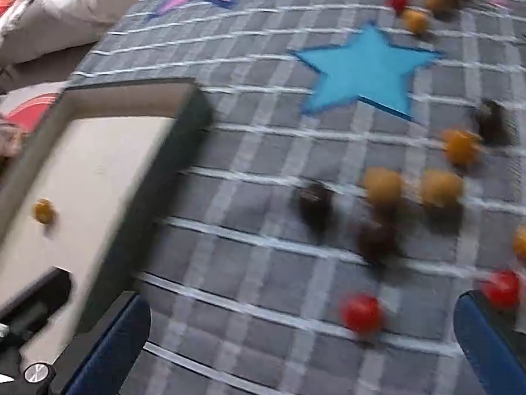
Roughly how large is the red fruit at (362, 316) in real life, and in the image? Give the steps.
Actual size ≈ 2.1 cm
Endpoints: (349, 330), (379, 300)
Apparent size = √((379 − 349)² + (330 − 300)²) = 42 px
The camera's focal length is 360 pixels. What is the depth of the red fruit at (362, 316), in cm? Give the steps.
Depth = focal length × actual size / apparent size = 360 × 2.1 / 42 = 18.0 cm
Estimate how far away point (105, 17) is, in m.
1.201
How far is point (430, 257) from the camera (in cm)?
18.8
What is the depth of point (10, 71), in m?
2.052
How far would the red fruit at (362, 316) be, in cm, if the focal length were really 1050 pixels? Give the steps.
Depth = focal length × actual size / apparent size = 1050 × 2.1 / 42 = 52.5 cm
